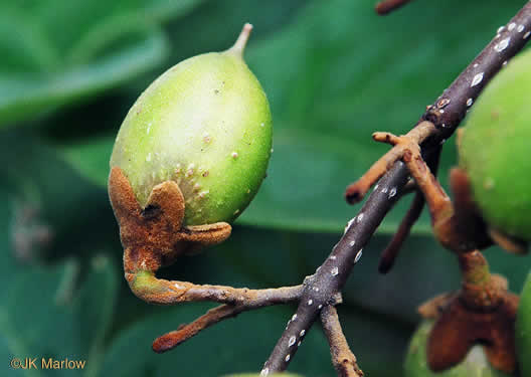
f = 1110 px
Looking through the camera, the brown calyx at <157, 225> is about 19.1 centimetres away.
Going straight from the small side branch at <225, 315> to the spot at <502, 311> covers 5.3 centimetres.
In camera coordinates, the pointed tip of fruit at <241, 40> has a depth of 20.9 centimetres.
The estimated depth of the green fruit capsule at <199, 135> from the camera is 18.8 centimetres.
The distance from the camera to the small side branch at <225, 315> comes out to 19.2 centimetres.
In camera coordinates, the spot at <502, 141> has a depth of 16.3 centimetres.
